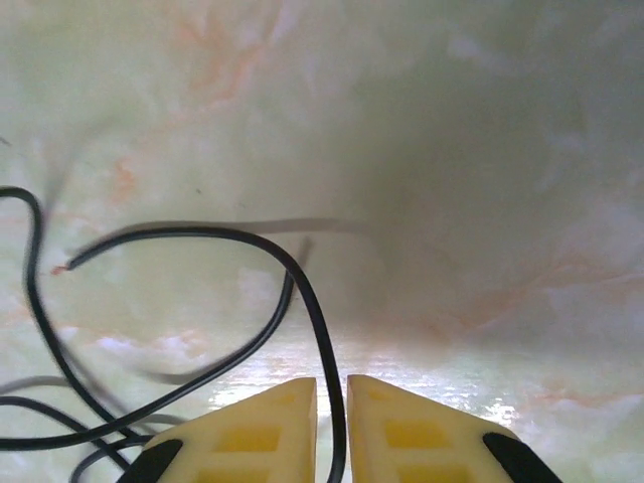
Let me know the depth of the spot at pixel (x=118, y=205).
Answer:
Roughly 127 mm from the viewpoint.
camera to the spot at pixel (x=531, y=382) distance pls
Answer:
About 107 mm from the camera.
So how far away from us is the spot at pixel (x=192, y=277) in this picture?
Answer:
It's 125 mm away.
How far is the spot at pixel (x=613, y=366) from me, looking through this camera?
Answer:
That's 102 mm.
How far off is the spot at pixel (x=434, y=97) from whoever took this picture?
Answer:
Its depth is about 101 mm.
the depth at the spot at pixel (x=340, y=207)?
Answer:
111 mm, roughly.
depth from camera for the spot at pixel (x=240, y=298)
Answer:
Close to 123 mm.
